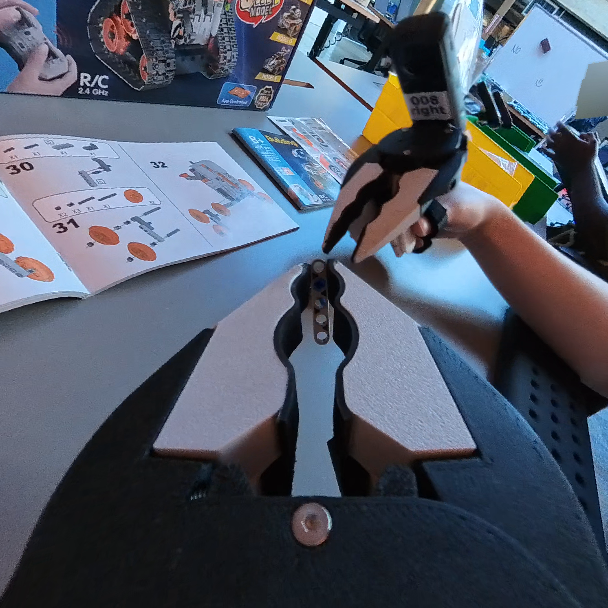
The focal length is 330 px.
Depth-wise, of the open instruction booklet @ (100, 200) and the grey perforated beam @ (320, 312), the nearer is the grey perforated beam.
The blue kit box @ (142, 9) lies at a distance from the open instruction booklet @ (100, 200) of about 6.5 inches.
The camera's distance to the spot at (406, 301) is greater than its distance to the grey table @ (57, 391) by 6.8 inches.
The camera sees the blue kit box @ (142, 9) at a depth of 9.9 inches.
The estimated distance from the grey table @ (57, 391) to the black chair @ (544, 391) is 14.4 inches.
